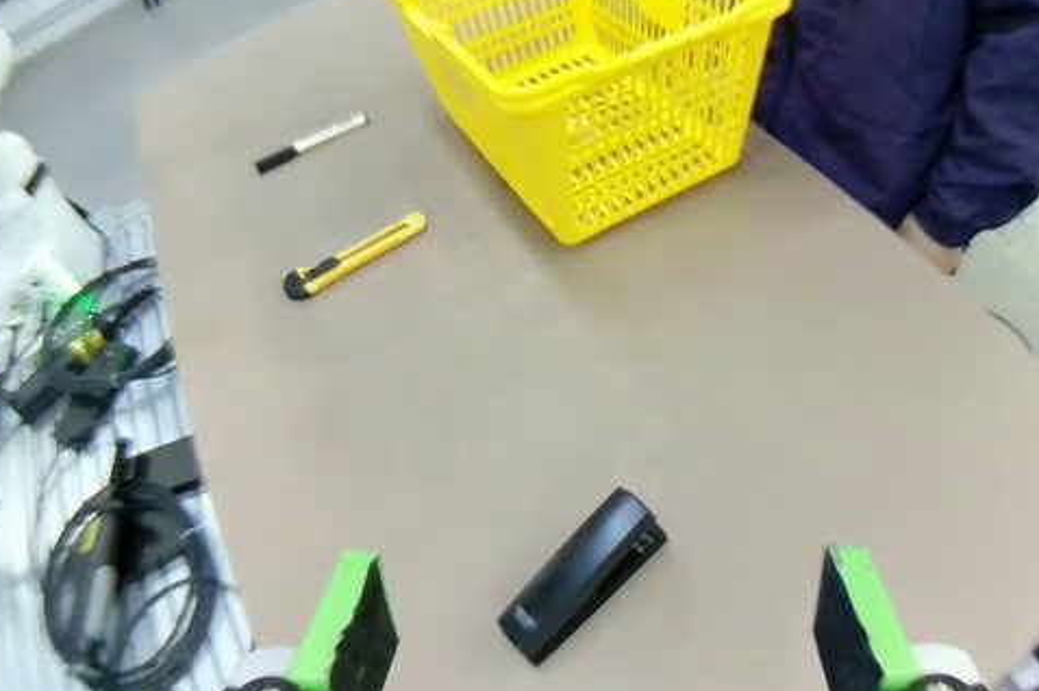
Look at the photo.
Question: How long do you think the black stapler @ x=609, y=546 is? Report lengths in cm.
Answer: ~11.4 centimeters.

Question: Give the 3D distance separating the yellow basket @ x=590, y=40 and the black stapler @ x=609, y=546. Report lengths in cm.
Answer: ~60.4 centimeters.

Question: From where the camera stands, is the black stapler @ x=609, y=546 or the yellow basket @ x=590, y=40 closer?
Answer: The black stapler.

